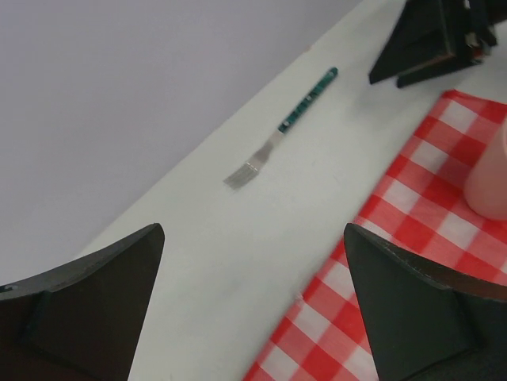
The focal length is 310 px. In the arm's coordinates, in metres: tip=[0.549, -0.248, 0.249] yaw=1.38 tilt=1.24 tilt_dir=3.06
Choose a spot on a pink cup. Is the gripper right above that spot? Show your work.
Pink cup: at (486, 182)
Going straight down, the gripper lands at: (311, 274)
Error right in the picture ≈ 0.169 m
Error up in the picture ≈ 0.070 m
Picture right, in the arm's axes = (cos(yaw), sin(yaw)) = (cos(1.38), sin(1.38)) = (0.190, 0.982)
Picture up, in the arm's axes = (-sin(yaw), cos(yaw)) = (-0.982, 0.190)
Move = error right × picture right + error up × picture up = 0.169 × (0.190, 0.982) + 0.070 × (-0.982, 0.190) = (-0.037, 0.179) m
Goal = tip + move = (0.549, -0.248) + (-0.037, 0.179) = (0.512, -0.069) m
Length of the move = √((-0.037)² + 0.179²) = 0.183 m
Lined up (within 0.02 m)? 0.183 ≥ 0.02, so no
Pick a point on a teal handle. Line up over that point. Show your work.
Teal handle: at (331, 75)
Going straight down, the gripper lands at: (311, 274)
Error right in the picture ≈ 0.043 m
Error up in the picture ≈ 0.258 m
Picture right, in the arm's axes = (cos(yaw), sin(yaw)) = (cos(1.38), sin(1.38)) = (0.190, 0.982)
Picture up, in the arm's axes = (-sin(yaw), cos(yaw)) = (-0.982, 0.190)
Move = error right × picture right + error up × picture up = 0.043 × (0.190, 0.982) + 0.258 × (-0.982, 0.190) = (-0.245, 0.091) m
Goal = tip + move = (0.549, -0.248) + (-0.245, 0.091) = (0.304, -0.157) m
Length of the move = √((-0.245)² + 0.091²) = 0.261 m
Lined up before the move (within 0.02 m)? 0.261 ≥ 0.02, so no
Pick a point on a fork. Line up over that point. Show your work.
Fork: at (250, 168)
Going straight down, the gripper lands at: (311, 274)
Error right in the picture ≈ -0.071 m
Error up in the picture ≈ 0.138 m
Picture right, in the arm's axes = (cos(yaw), sin(yaw)) = (cos(1.38), sin(1.38)) = (0.190, 0.982)
Picture up, in the arm's axes = (-sin(yaw), cos(yaw)) = (-0.982, 0.190)
Move = error right × picture right + error up × picture up = -0.071 × (0.190, 0.982) + 0.138 × (-0.982, 0.190) = (-0.149, -0.044) m
Goal = tip + move = (0.549, -0.248) + (-0.149, -0.044) = (0.400, -0.292) m
Length of the move = √((-0.149)² + (-0.044)²) = 0.155 m
Lined up before the move (within 0.02 m)? 0.155 ≥ 0.02, so no
